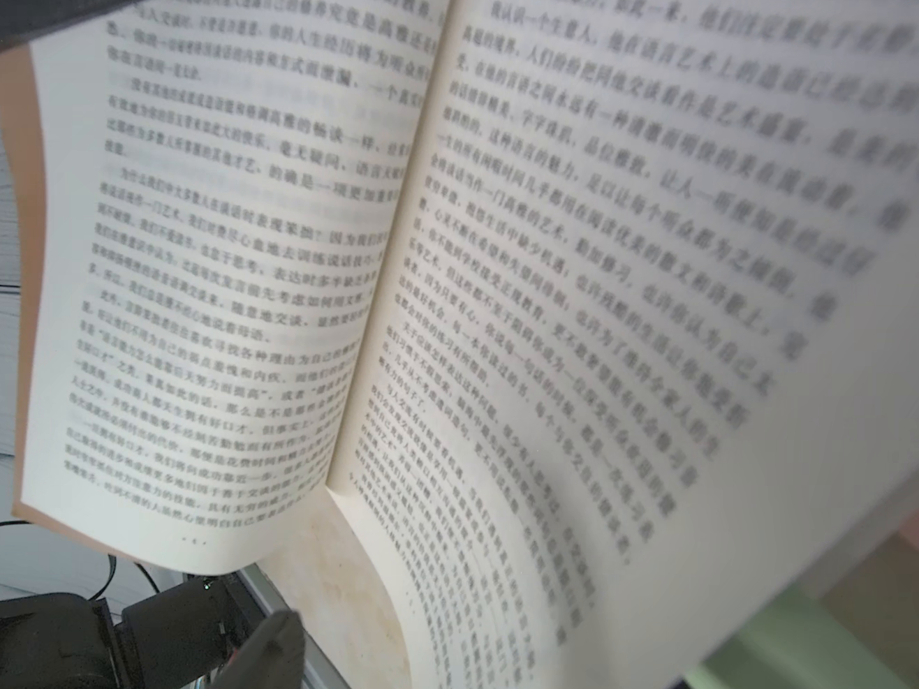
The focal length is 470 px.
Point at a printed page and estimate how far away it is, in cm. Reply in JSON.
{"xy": [230, 106], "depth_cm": 11.3}
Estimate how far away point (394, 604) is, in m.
0.182
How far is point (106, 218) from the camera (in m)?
0.136
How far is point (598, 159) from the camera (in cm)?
9.5
